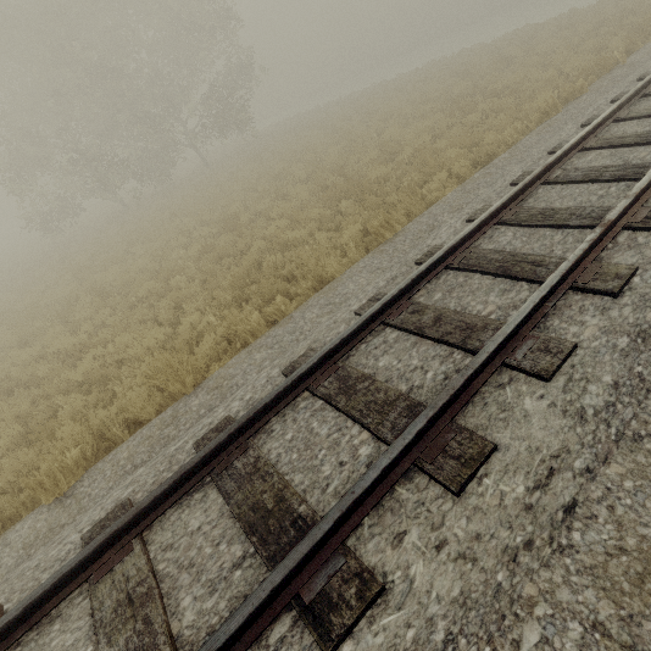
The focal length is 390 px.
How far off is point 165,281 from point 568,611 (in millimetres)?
10640

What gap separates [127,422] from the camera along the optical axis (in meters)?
6.22

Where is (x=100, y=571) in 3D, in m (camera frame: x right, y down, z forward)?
(-1.88, 2.05, 3.37)

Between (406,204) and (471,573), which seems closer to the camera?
(471,573)

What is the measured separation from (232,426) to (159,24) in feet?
102

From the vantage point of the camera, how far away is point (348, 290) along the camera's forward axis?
600 centimetres

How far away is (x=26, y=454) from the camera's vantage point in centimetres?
613

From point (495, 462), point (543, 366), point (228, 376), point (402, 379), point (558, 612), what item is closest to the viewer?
point (558, 612)

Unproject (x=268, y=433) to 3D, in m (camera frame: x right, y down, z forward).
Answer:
(-0.57, 1.08, 3.97)

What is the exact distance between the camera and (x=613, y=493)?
2.49 metres

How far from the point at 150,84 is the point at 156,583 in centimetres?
2966

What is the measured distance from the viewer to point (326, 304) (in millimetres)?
5936

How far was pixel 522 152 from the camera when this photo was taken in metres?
7.75

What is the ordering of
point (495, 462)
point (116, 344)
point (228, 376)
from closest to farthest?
point (495, 462)
point (228, 376)
point (116, 344)

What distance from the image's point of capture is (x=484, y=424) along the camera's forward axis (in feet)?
10.1

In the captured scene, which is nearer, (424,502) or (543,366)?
(424,502)

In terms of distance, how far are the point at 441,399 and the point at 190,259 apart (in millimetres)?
10544

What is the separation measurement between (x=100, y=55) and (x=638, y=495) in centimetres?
2912

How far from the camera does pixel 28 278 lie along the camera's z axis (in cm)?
2076

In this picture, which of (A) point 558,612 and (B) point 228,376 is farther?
(B) point 228,376

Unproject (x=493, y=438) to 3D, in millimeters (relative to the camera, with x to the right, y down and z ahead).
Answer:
(1275, 853, 2952)

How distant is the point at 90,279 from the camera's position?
47.7 ft
